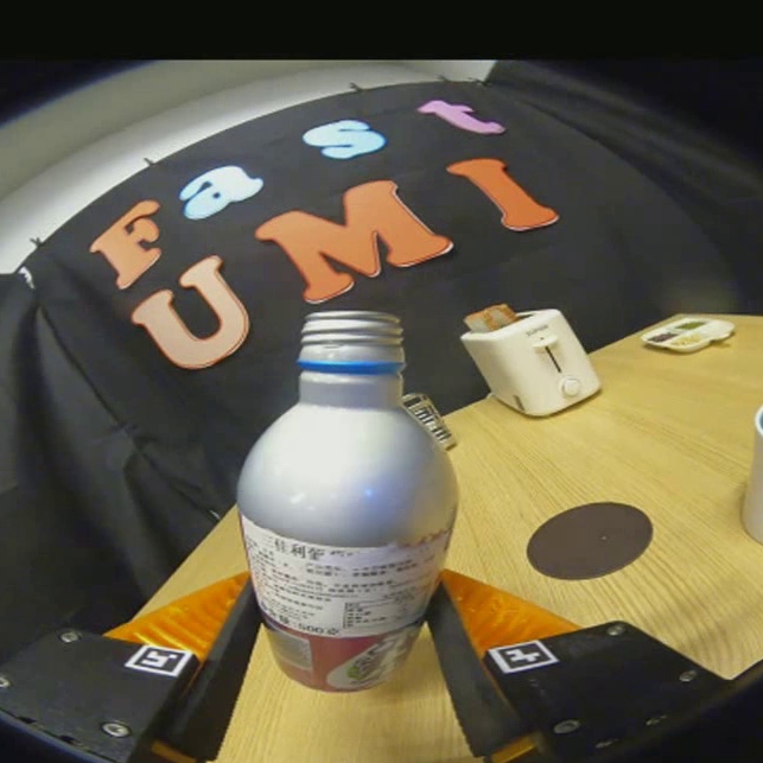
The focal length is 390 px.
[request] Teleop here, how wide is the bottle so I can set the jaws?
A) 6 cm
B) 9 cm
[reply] A
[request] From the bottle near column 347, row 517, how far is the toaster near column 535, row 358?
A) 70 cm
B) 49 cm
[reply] B
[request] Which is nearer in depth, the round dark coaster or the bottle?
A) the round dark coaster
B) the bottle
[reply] B
